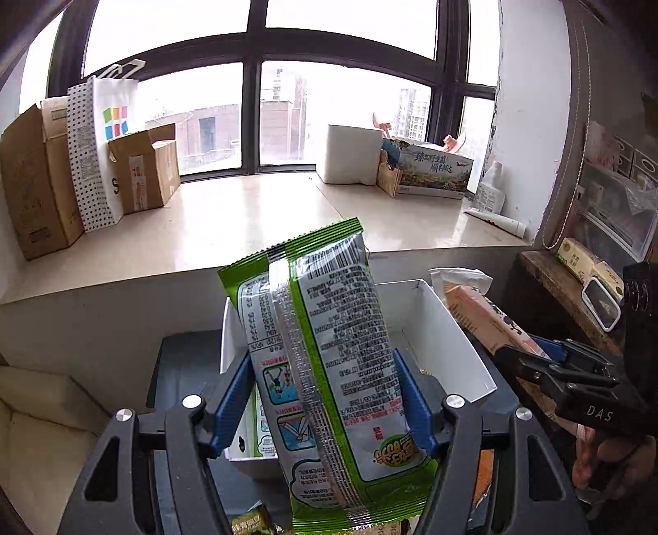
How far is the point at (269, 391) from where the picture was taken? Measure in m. ~0.100 m.
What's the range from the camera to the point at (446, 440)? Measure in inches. ~2.4 in.
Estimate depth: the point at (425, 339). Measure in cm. ~36.5 cm.
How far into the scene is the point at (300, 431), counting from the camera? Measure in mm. ~92 mm.
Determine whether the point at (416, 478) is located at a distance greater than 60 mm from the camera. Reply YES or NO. YES.
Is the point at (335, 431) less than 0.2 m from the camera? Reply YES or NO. YES.
